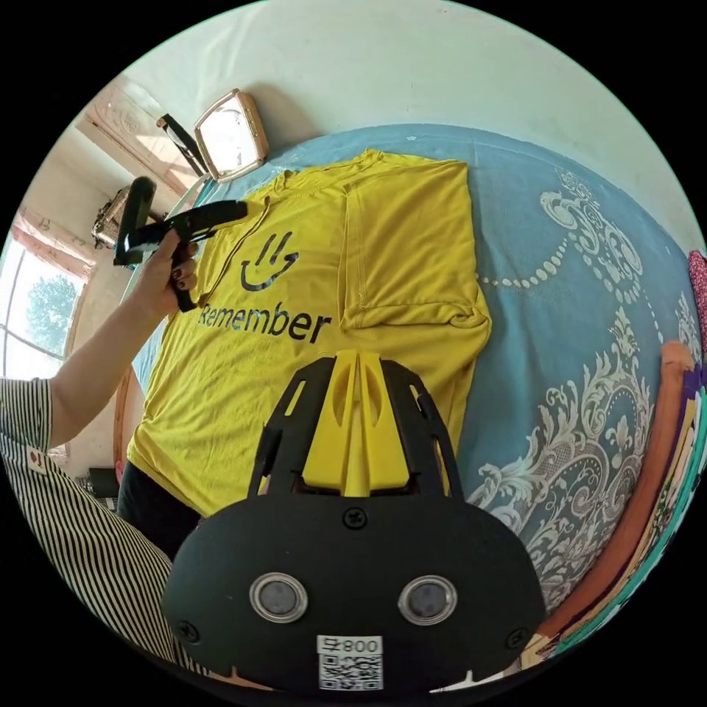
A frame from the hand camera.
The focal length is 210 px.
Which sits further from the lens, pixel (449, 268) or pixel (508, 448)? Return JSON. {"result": "pixel (449, 268)"}
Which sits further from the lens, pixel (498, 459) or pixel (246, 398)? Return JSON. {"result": "pixel (246, 398)"}
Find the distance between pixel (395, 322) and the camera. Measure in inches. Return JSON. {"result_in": 9.7}
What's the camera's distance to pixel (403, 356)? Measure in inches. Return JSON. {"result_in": 9.1}
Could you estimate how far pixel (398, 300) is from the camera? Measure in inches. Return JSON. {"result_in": 9.7}
